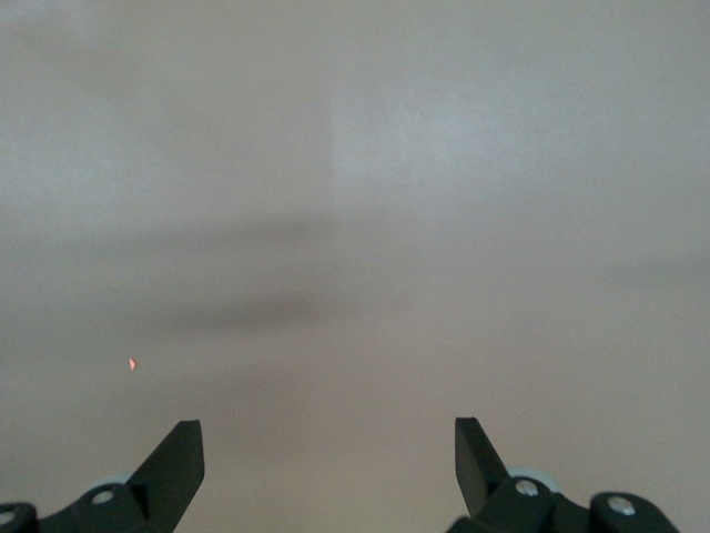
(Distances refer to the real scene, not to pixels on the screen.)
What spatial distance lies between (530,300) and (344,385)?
27.0cm

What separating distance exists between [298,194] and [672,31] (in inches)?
18.40

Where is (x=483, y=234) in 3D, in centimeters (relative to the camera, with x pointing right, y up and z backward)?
(15.6, 4.2, -53.6)

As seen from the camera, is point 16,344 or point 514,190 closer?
point 514,190

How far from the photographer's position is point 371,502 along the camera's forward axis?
0.618 m

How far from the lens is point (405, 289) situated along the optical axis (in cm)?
55.2

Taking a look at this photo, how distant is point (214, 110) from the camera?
0.513m

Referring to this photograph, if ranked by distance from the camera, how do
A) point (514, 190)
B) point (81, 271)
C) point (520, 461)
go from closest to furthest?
1. point (514, 190)
2. point (81, 271)
3. point (520, 461)

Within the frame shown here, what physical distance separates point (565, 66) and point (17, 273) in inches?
28.87

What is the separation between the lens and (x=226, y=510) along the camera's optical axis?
24.68 inches

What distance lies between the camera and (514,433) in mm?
591

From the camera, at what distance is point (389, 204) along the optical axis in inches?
20.89

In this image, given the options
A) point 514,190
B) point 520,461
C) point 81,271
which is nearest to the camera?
point 514,190

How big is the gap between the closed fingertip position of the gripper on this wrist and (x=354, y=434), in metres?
0.466

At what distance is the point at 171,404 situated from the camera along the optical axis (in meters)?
0.594

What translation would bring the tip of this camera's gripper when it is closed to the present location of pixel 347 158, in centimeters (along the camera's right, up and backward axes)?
(-0.1, 19.3, -35.7)

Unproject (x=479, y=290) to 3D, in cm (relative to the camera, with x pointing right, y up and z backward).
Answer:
(15.6, -2.8, -55.0)

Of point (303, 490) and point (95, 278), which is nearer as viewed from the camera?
point (95, 278)

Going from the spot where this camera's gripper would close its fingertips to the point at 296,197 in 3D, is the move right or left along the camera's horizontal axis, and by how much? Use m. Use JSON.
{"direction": "left", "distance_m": 0.065}

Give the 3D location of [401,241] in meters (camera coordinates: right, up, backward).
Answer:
(0.054, 0.034, -0.540)

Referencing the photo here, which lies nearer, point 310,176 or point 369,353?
point 310,176

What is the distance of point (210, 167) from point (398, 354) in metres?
0.339

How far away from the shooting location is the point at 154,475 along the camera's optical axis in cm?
11.4

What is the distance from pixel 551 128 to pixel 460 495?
1.674 feet

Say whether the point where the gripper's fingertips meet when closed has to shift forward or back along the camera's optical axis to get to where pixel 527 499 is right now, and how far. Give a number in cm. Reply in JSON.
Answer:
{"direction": "back", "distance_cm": 6.4}

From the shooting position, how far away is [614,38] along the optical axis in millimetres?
486

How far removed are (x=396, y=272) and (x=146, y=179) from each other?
13.12 inches
